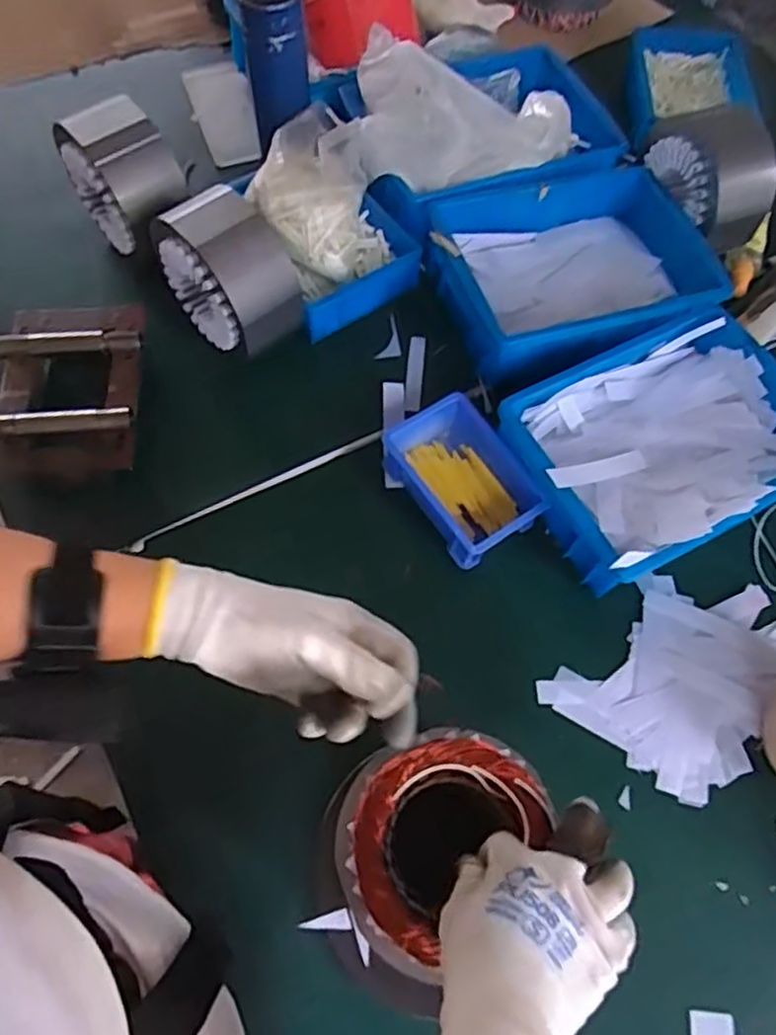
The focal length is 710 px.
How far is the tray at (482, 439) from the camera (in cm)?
68.8
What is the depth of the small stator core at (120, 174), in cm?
73.8
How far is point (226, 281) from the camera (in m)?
0.657
